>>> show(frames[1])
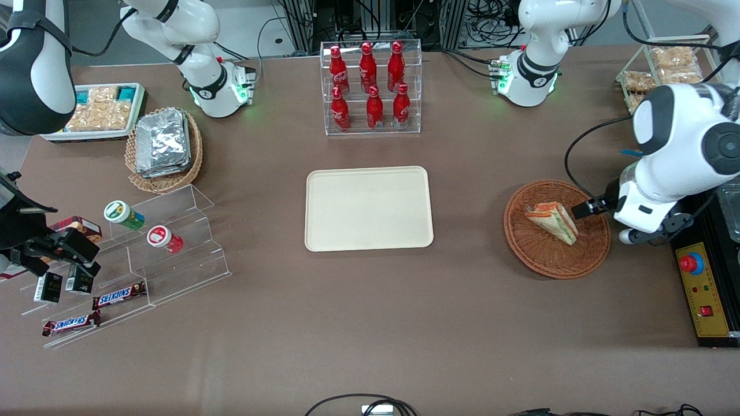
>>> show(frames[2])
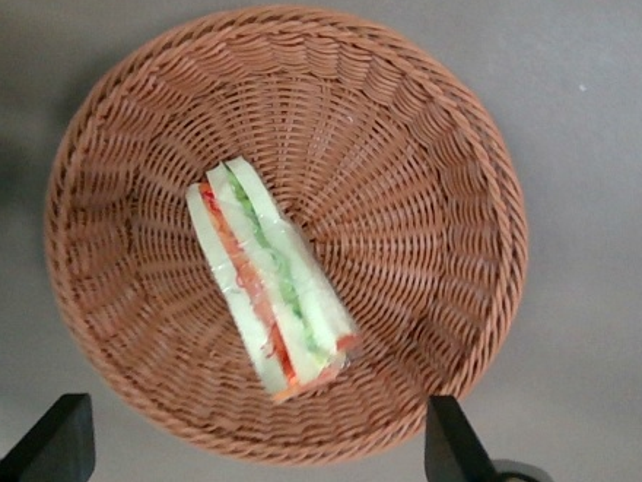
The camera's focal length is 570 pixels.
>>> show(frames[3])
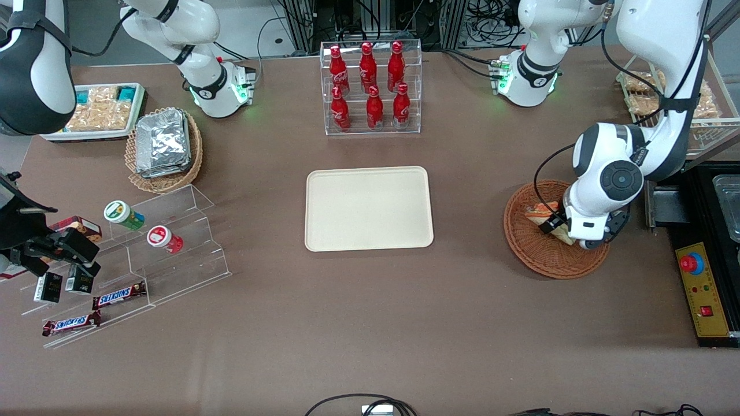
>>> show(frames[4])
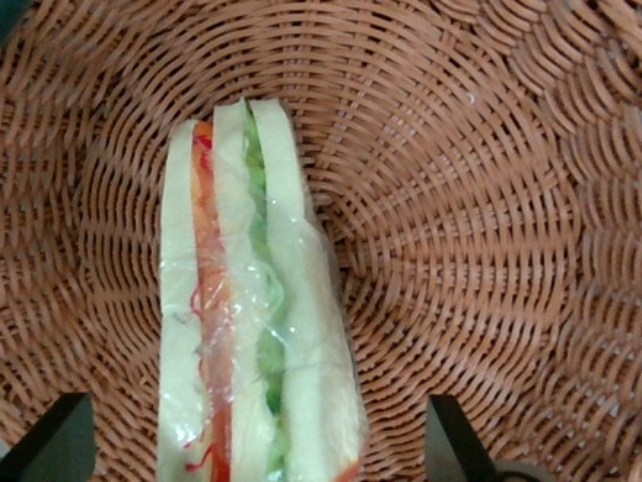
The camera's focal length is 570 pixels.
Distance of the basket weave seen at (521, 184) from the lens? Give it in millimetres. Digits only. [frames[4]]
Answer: 216
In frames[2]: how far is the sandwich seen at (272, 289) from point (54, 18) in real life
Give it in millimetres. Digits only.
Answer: 233
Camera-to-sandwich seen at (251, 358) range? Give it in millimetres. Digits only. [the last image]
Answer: 155
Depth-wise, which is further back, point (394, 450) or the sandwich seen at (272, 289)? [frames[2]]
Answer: point (394, 450)
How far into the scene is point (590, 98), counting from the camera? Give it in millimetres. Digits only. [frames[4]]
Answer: 188
